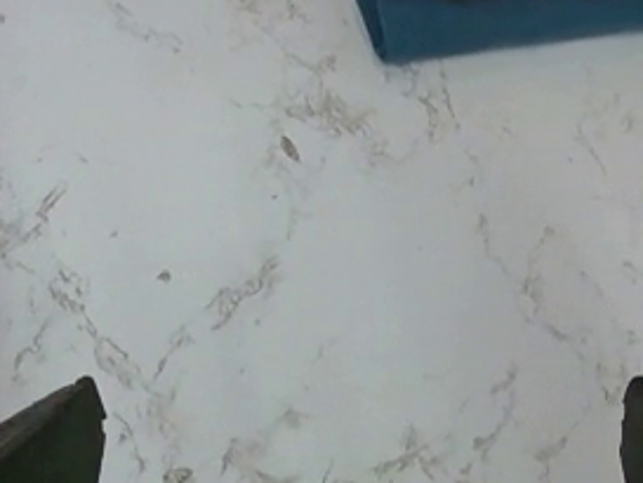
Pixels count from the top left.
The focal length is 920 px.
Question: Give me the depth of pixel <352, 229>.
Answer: Around 39.8 cm.

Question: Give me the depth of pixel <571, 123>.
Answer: Around 43.9 cm.

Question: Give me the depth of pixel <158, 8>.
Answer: Around 42.9 cm.

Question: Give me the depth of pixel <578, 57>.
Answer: Around 45.6 cm.

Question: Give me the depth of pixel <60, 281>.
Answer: Around 37.0 cm.

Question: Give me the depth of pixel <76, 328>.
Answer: Around 36.3 cm.

